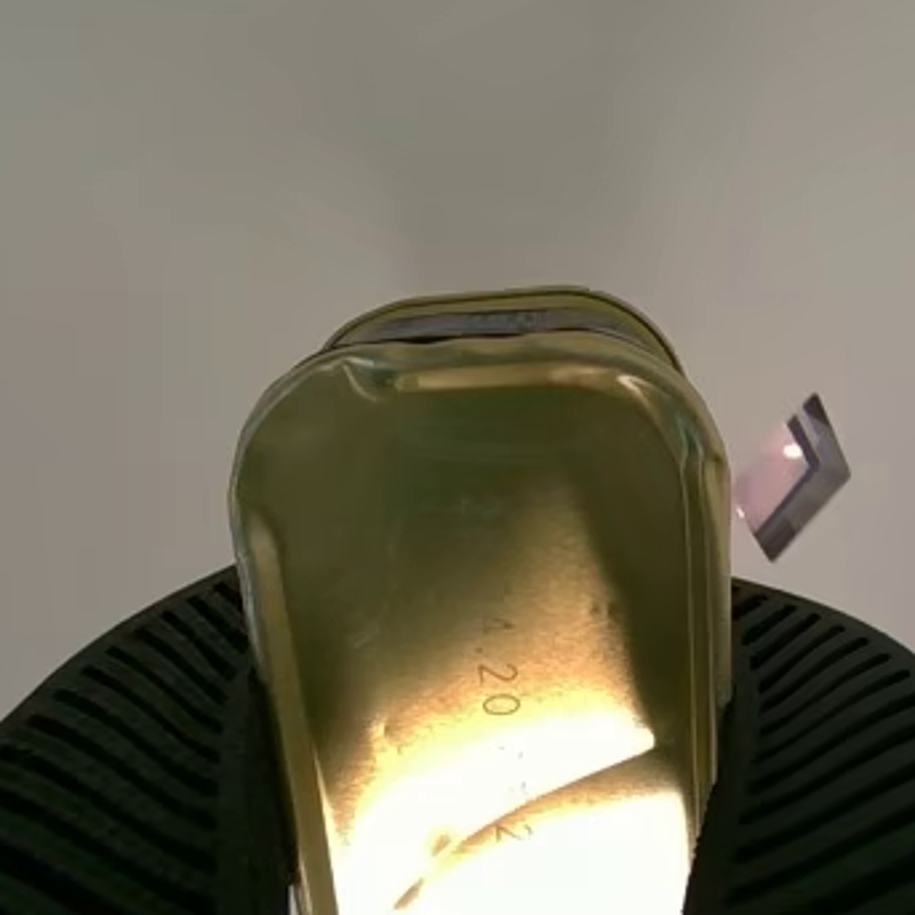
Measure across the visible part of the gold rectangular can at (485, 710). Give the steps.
Real size ≈ 4.6 cm
Opposite edges: (275, 729), (730, 689)
Size in the image = √((730 − 275)² + (729 − 689)²) = 457 px
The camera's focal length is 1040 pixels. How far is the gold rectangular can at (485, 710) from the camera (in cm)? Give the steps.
Distance = focal length × real size ÷ size in the image = 1040 × 4.6 ÷ 457 = 10.5 cm
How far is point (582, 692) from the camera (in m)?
0.106
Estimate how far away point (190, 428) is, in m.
0.242
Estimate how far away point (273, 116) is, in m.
0.217
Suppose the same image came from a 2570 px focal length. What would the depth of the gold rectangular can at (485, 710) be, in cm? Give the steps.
Distance = focal length × real size ÷ size in the image = 2570 × 4.6 ÷ 457 = 25.9 cm
